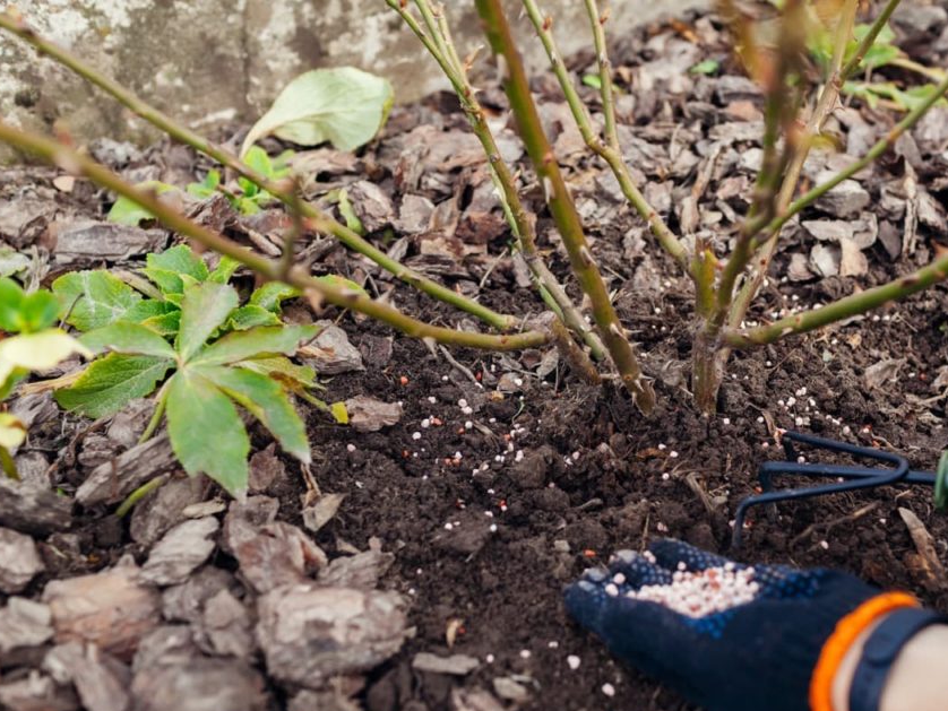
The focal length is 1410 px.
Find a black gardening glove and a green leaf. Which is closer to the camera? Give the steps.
Black gardening glove: at (724, 641), depth ≈ 78.1 cm
Green leaf: at (327, 109), depth ≈ 117.1 cm
Compare the depths: 78.1 < 117.1
Answer: black gardening glove
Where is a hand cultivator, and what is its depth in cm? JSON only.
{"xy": [898, 470], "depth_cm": 84.2}
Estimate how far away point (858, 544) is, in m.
0.892
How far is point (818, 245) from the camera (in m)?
1.122
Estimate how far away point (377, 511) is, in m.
0.889
